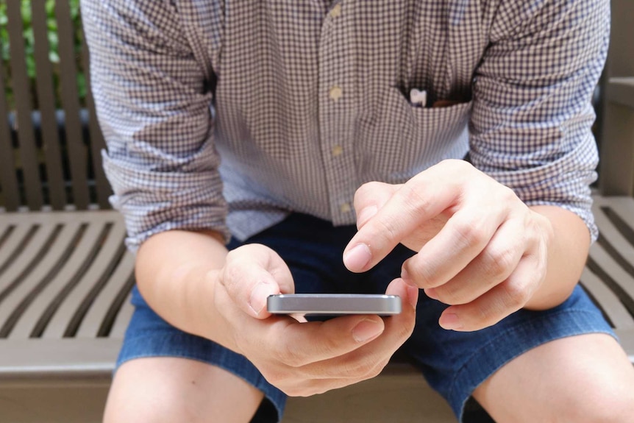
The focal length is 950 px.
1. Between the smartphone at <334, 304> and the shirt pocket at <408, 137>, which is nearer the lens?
the smartphone
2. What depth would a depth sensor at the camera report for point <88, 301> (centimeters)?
73.5 centimeters
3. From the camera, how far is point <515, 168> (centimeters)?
59.7 centimeters
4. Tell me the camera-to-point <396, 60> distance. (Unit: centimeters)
62.3 centimeters
